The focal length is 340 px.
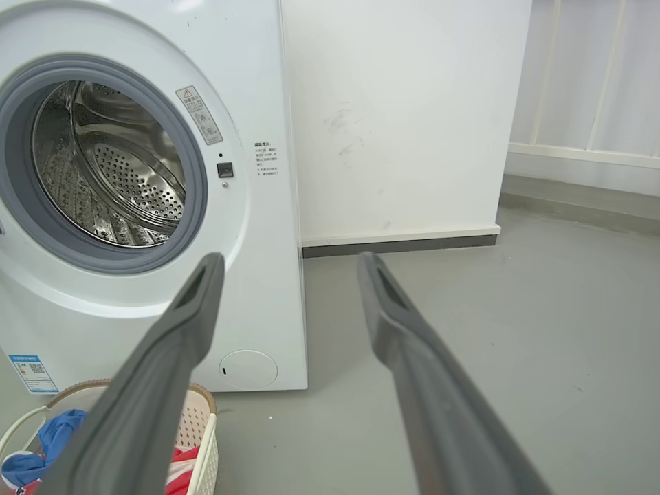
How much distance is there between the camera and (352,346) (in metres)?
0.839

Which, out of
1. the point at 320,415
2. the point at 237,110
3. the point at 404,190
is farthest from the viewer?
the point at 404,190

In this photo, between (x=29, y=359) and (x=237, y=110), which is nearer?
(x=237, y=110)

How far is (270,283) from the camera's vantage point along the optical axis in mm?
560

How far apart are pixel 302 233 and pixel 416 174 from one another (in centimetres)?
41.2

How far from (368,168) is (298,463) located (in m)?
0.823

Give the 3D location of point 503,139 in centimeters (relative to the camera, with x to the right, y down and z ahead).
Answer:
(51.5, -32.4, 108.4)

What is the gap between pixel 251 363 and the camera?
64.3 centimetres

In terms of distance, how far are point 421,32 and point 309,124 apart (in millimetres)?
377

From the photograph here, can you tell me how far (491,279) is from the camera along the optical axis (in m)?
1.075

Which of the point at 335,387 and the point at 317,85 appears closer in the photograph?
the point at 335,387

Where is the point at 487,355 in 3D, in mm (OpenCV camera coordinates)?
(348, 241, 812)

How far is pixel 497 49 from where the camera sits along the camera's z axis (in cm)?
96.3

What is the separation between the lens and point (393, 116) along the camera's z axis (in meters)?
1.027

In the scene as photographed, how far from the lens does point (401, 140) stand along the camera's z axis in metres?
1.061

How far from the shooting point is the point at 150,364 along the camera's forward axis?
6.9 cm

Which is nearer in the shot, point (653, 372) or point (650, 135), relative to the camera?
point (653, 372)

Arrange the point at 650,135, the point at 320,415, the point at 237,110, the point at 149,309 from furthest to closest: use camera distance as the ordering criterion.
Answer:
the point at 650,135, the point at 320,415, the point at 149,309, the point at 237,110

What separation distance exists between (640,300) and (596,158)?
2.552 ft

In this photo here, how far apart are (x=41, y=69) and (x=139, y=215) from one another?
53.0cm

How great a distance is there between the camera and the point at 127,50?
0.400 meters

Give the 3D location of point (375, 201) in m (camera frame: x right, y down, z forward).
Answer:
(0.142, -0.151, 1.147)

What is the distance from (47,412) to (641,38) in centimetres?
203.0
